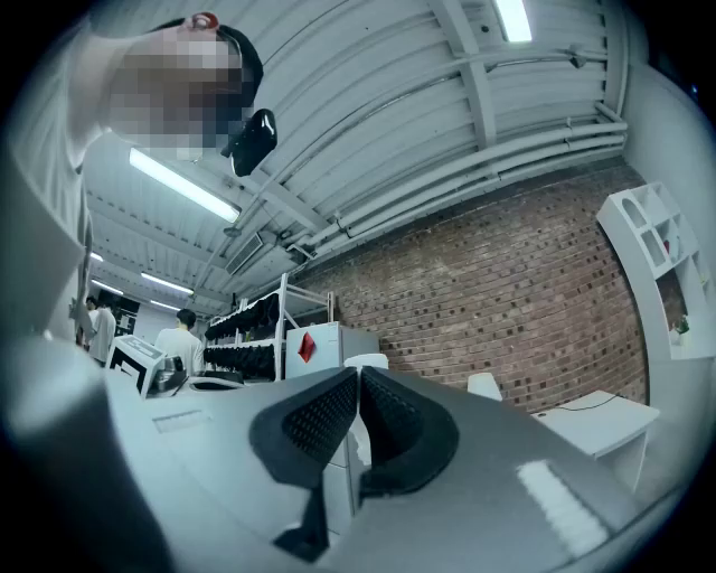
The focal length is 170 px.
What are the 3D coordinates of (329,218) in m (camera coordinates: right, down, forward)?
(-0.399, -0.821, 2.005)

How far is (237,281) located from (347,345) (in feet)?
11.906

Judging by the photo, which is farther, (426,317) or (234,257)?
(234,257)

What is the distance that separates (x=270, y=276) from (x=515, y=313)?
120.39 inches

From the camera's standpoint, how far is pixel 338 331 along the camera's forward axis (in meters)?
0.960

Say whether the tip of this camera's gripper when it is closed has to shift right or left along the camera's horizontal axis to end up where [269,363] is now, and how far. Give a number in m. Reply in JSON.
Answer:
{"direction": "left", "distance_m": 0.652}

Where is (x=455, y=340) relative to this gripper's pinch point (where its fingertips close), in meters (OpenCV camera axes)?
(0.682, 0.347, 0.991)

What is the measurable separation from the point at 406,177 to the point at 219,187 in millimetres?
1975

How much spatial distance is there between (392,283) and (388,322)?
0.358 m

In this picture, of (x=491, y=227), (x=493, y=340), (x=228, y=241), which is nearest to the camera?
(x=493, y=340)

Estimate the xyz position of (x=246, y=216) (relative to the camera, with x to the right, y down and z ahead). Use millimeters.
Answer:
(-1444, -861, 1813)

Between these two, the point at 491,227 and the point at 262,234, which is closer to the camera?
the point at 491,227

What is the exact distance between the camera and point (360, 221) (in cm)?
164.2

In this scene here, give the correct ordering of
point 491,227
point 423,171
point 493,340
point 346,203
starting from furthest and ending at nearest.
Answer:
point 346,203 > point 423,171 > point 491,227 > point 493,340

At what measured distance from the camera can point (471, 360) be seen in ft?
3.256

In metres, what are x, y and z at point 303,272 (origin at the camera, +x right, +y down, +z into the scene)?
(-0.858, -0.186, 2.437)

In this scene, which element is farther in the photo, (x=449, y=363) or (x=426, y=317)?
(x=426, y=317)

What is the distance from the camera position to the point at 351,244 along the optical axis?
1975 millimetres

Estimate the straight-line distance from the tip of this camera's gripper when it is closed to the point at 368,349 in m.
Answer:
1.173

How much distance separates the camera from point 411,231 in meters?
1.599

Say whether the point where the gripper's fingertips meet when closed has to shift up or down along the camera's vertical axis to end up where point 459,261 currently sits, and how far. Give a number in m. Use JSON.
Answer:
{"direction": "up", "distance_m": 0.243}

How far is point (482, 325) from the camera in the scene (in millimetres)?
1022

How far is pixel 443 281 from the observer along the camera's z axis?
128.1 centimetres

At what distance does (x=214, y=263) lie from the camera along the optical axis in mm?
2390

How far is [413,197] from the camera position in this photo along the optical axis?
1.354 m

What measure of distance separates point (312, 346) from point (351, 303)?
2.566 ft

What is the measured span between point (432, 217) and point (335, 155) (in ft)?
3.505
